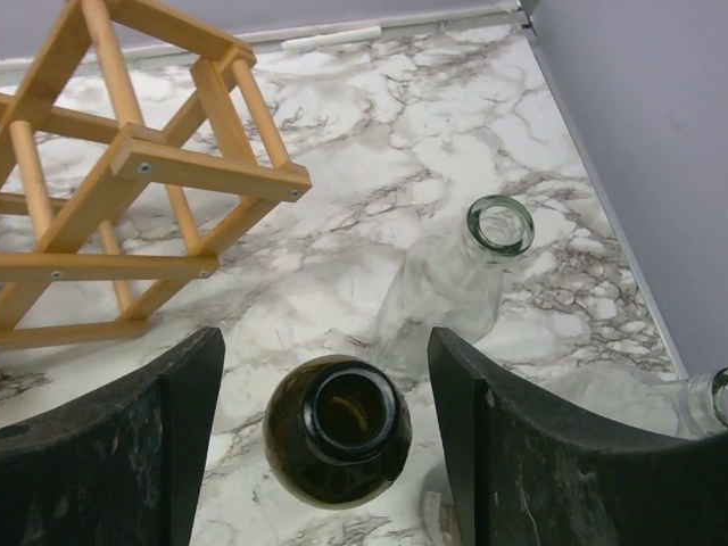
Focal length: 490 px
* **the spot at pixel (584, 174) depth:** 53.9 cm
* **estimated depth of the spot at pixel (127, 380):** 9.8 cm
* **distance from camera to the spot at pixel (17, 52):** 51.9 cm
* **the spot at pixel (42, 181)/the spot at pixel (179, 157) farther from lens:** the spot at pixel (42, 181)
* **the spot at pixel (139, 377) or the spot at pixel (567, 190) farther away:** the spot at pixel (567, 190)
